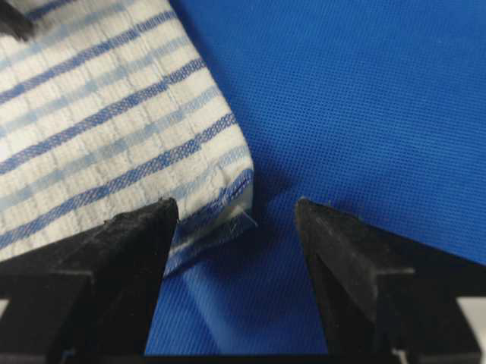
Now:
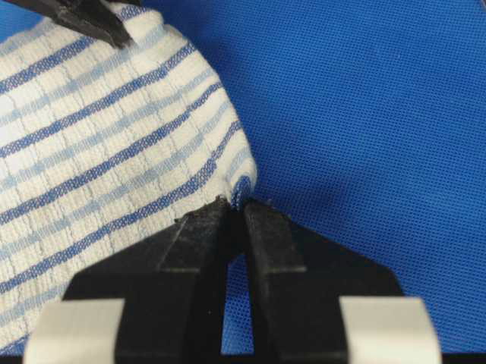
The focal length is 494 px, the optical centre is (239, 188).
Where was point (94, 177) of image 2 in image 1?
[59, 144]
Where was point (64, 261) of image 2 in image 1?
[27, 236]
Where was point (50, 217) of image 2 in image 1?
[12, 186]
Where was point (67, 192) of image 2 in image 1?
[29, 158]
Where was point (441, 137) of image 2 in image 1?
[433, 90]
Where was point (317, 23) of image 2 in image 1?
out of view
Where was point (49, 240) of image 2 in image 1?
[11, 211]
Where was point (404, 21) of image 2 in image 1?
out of view
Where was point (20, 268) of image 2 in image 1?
out of view
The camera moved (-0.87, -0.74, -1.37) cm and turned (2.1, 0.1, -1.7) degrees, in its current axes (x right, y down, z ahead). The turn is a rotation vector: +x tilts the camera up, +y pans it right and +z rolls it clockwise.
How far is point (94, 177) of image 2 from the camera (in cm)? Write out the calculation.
Match in image 1: (59, 144)
Lens distortion: small
Without the rotation = (59, 144) rotated by (-2.1, -0.1, 1.7) degrees = (60, 157)
Parallax in x = 60 − 94 = -34 px
Pixels from centre = 60 − 239 = -179 px
Depth = (focal length × move right − pixels from centre × move ahead) / parallax = (494 × (-0.87) − (-179) × (-1.37)) / (-34) = (-429.78 − 245.23) / (-34) = -675.01 / (-34) = 19.9 cm
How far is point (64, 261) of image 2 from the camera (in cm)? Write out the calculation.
Match in image 1: (27, 236)
Lens distortion: small
Without the rotation = (27, 236) rotated by (-2.1, -0.1, 1.7) degrees = (24, 248)
Parallax in x = 24 − 64 = -40 px
Pixels from centre = 24 − 239 = -215 px
Depth = (focal length × move right − pixels from centre × move ahead) / parallax = (494 × (-0.87) − (-215) × (-1.37)) / (-40) = (-429.78 − 294.55) / (-40) = -724.33 / (-40) = 18.1 cm
